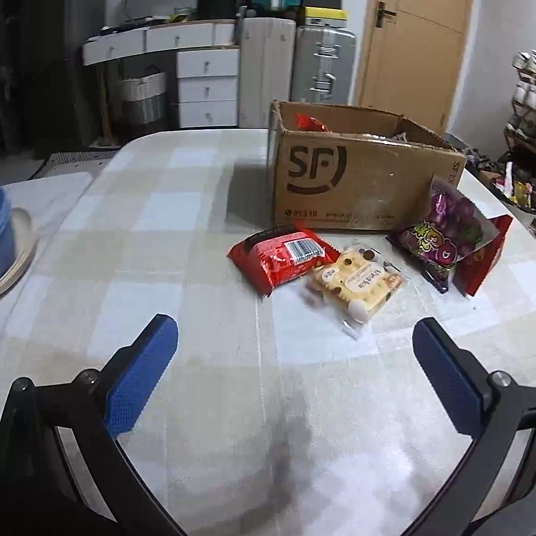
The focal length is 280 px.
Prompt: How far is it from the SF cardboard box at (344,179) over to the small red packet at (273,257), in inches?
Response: Best guess: 4.8 inches.

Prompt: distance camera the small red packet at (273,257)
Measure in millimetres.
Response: It's about 273 millimetres away.

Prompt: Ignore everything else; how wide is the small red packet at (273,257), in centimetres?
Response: 5.9 centimetres wide.

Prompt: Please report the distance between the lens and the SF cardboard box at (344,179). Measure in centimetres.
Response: Depth: 31.2 centimetres.

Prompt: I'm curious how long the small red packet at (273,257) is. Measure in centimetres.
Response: Estimated 9.0 centimetres.

